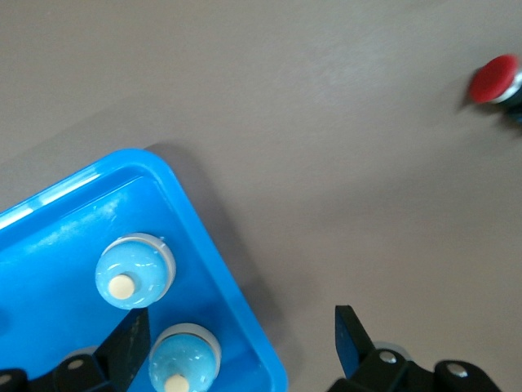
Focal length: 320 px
1. the bells less than 3 inches from the end effector fingertips
Write 1 for yes and 0 for no.
0
